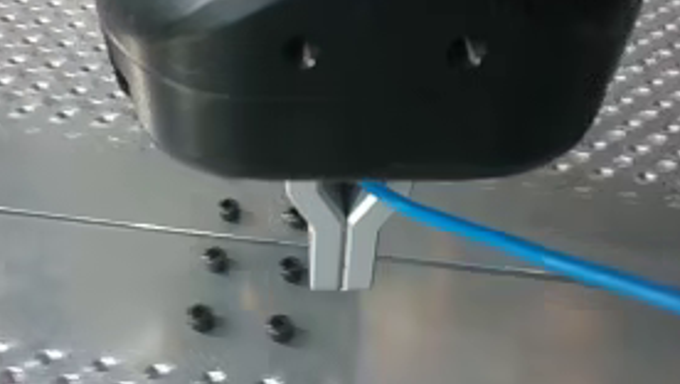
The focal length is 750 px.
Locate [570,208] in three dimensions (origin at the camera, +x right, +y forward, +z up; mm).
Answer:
(102, 343, -7)

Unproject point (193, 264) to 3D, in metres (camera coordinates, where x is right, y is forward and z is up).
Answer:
(-0.060, 0.300, -0.030)

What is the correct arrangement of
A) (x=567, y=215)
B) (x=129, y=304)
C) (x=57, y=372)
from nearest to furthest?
(x=57, y=372) → (x=129, y=304) → (x=567, y=215)

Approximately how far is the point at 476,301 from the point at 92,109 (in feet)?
0.687

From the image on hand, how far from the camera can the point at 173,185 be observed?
334 millimetres

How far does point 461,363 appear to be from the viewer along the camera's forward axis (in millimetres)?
276

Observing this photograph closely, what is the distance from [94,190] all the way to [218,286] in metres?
0.079

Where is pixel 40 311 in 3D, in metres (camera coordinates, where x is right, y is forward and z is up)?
(-0.114, 0.276, -0.045)

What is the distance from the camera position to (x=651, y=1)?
19.25 inches

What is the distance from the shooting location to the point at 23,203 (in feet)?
1.041

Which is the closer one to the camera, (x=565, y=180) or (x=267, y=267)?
(x=267, y=267)

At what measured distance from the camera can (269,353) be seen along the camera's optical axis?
0.272 meters

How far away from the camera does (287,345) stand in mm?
275

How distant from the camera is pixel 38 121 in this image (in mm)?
358

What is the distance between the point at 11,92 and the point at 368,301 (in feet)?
0.712

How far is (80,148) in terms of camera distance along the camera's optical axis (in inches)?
13.65

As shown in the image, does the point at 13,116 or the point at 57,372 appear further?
the point at 13,116

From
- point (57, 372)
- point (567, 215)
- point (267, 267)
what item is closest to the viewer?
point (57, 372)

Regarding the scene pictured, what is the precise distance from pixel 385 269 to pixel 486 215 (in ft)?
0.191

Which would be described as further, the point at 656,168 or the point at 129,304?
the point at 656,168

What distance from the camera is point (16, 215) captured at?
312 mm

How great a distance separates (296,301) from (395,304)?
3.9 centimetres

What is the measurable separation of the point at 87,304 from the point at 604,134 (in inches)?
10.26
